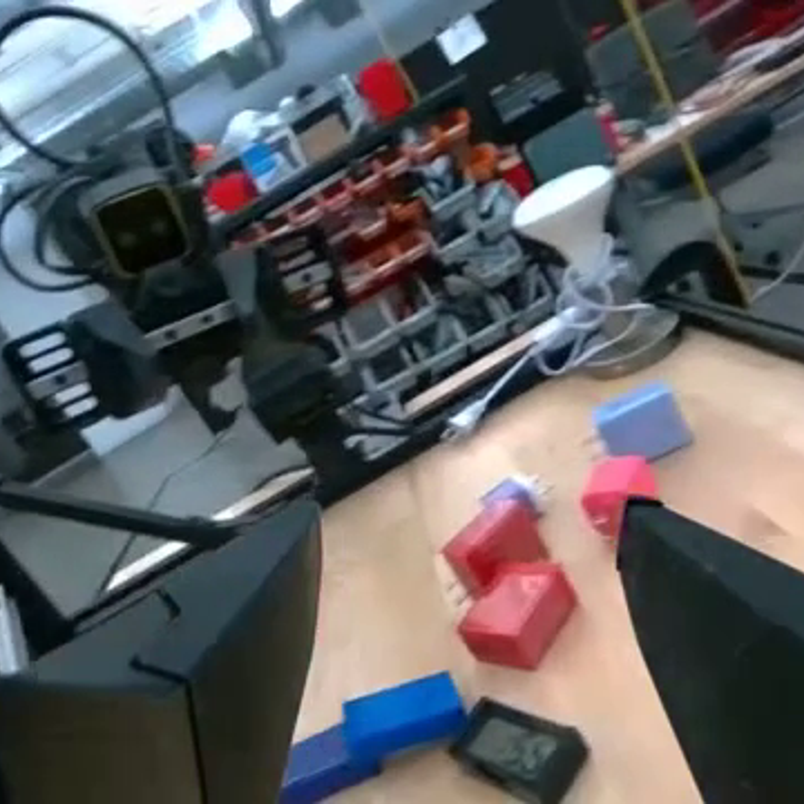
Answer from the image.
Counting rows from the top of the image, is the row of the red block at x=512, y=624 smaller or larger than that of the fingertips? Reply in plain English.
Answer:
The row number is larger for the red block at x=512, y=624.
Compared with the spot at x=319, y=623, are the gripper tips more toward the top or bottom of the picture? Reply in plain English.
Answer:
The gripper tips are closer to the top edge than the spot at x=319, y=623.
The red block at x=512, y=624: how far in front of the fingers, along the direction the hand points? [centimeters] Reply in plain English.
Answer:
22.6 cm along the approach axis.
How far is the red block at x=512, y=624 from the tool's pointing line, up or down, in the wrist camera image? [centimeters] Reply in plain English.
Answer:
Offset is 18.9 cm down.
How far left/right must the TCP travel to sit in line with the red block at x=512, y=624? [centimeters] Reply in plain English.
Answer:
It's 5.1 cm right.
